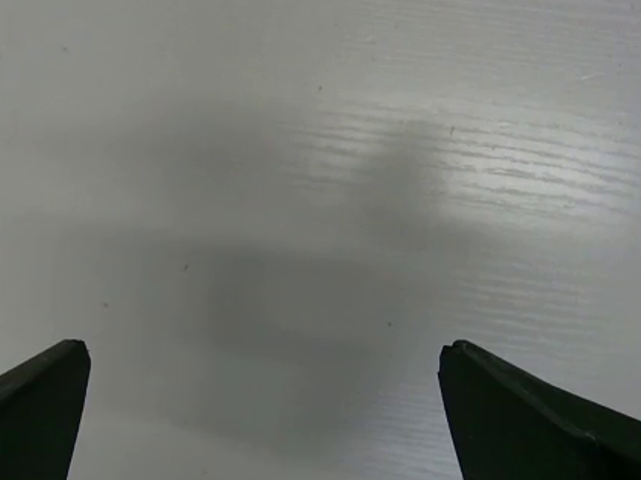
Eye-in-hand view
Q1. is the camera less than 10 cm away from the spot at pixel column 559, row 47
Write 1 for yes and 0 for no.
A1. 0

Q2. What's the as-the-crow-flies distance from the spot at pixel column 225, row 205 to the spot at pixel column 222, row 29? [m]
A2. 0.067 m

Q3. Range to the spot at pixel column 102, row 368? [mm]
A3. 251 mm

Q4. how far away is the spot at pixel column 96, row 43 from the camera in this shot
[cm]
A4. 23.6 cm

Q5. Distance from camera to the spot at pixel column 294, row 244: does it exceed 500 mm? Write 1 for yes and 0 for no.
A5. 0

